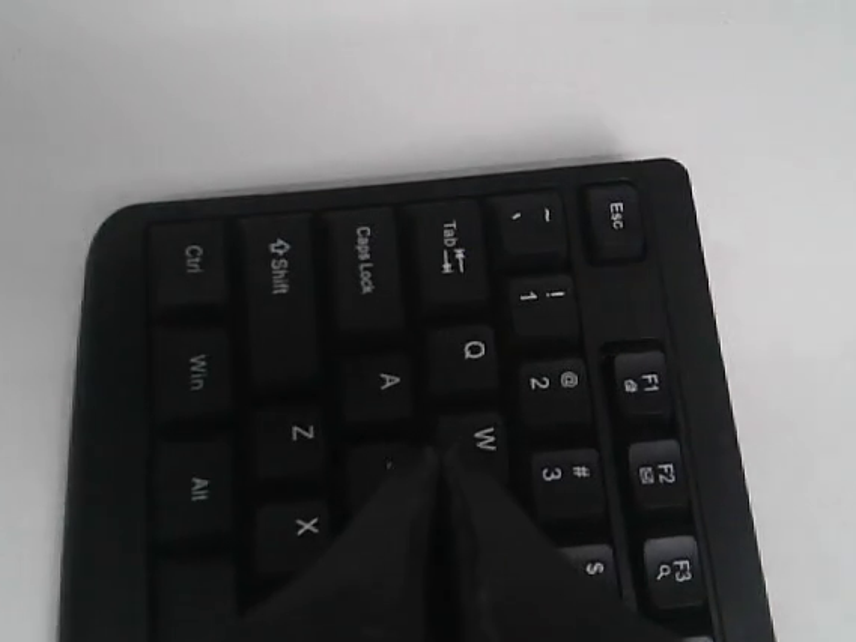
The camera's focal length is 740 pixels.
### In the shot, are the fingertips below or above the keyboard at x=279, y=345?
below

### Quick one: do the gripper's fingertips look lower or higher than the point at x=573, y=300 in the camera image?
lower

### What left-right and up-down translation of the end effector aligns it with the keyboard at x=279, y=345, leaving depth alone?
left by 3.4 cm; up by 1.5 cm

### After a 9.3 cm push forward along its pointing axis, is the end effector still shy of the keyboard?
nope

